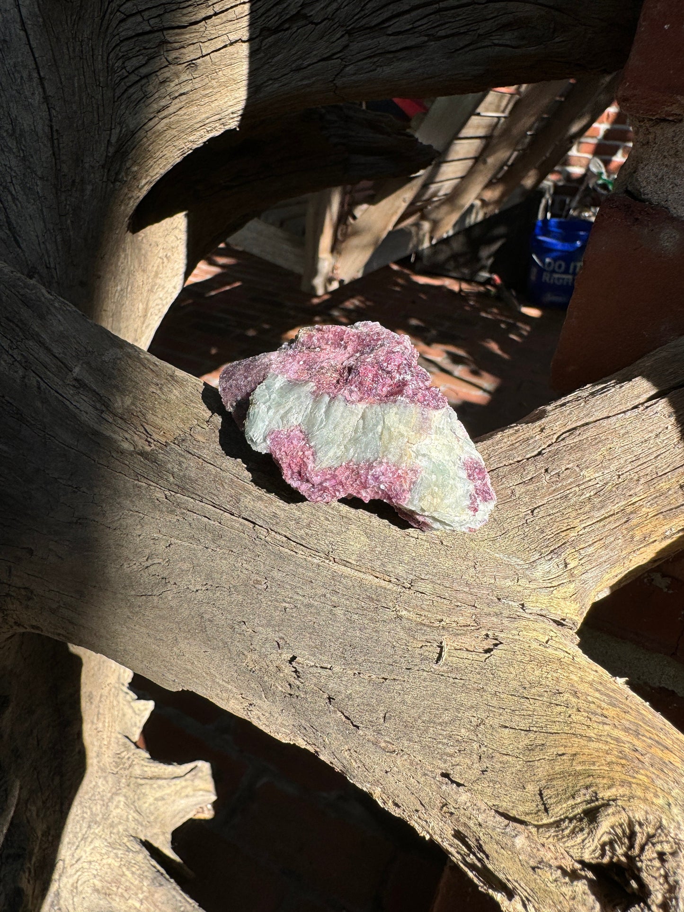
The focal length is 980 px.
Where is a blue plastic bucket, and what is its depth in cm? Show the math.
Position in the image: (556, 260)
Edge pixels: (544, 306), (567, 219)
Apparent size = √((567 − 544)² + (306 − 219)²) = 90 px
True size ≈ 31.0 cm
Distance = focal length × true size ÷ apparent size = 980 × 31.0 ÷ 90 = 337.6 cm
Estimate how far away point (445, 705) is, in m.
1.091
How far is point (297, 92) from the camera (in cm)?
130.2
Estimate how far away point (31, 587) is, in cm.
116.2
